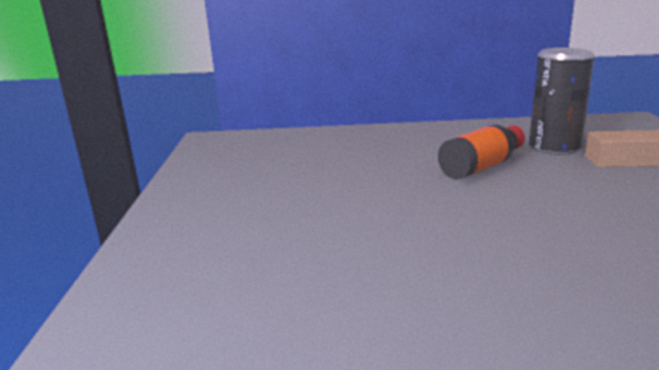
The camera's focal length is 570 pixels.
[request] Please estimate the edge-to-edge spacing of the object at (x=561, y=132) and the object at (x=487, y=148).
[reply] 1.0 inches
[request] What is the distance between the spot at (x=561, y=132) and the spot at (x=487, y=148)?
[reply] 4.8 inches
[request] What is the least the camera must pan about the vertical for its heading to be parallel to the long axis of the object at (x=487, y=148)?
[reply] 51°
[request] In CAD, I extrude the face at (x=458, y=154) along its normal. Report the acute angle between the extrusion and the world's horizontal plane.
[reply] 1°
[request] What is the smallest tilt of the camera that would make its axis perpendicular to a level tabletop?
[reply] 69°
